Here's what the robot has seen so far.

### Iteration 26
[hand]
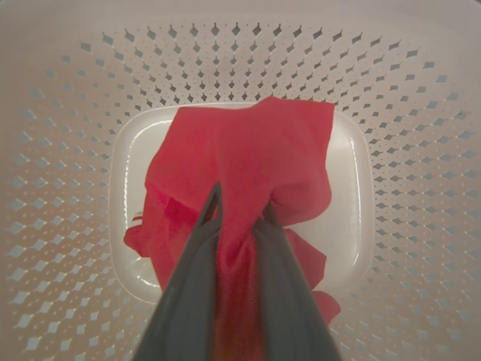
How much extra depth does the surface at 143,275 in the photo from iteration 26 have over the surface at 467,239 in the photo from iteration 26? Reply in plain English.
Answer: 8.7 cm behind.
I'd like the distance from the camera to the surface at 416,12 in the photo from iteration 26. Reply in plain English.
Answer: That's 12.7 cm.

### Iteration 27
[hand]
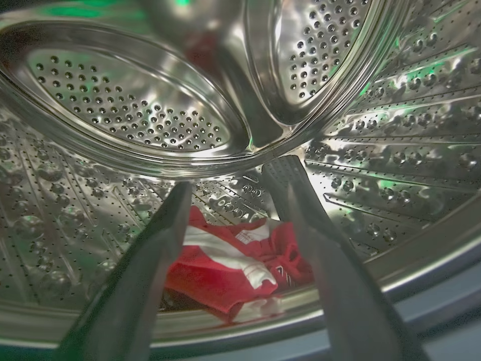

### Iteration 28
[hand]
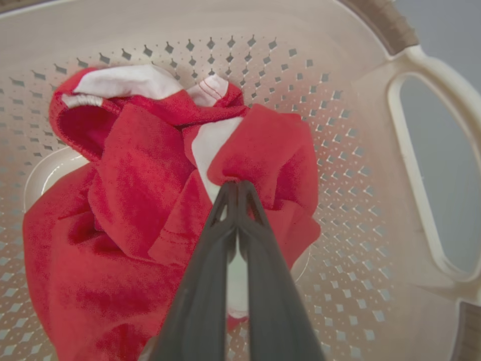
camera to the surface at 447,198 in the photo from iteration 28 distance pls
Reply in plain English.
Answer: I'd estimate 27.0 cm.
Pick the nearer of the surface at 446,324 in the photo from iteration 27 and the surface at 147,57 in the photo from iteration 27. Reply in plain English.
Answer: The surface at 446,324 in the photo from iteration 27 is closer.
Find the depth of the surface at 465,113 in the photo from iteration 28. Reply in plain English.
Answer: Estimated at 8.8 cm.
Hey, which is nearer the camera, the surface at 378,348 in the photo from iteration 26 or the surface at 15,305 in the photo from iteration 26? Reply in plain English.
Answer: I'd say the surface at 15,305 in the photo from iteration 26.
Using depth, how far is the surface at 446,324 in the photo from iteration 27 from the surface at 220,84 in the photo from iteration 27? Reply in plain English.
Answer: They're about 35.5 cm apart.
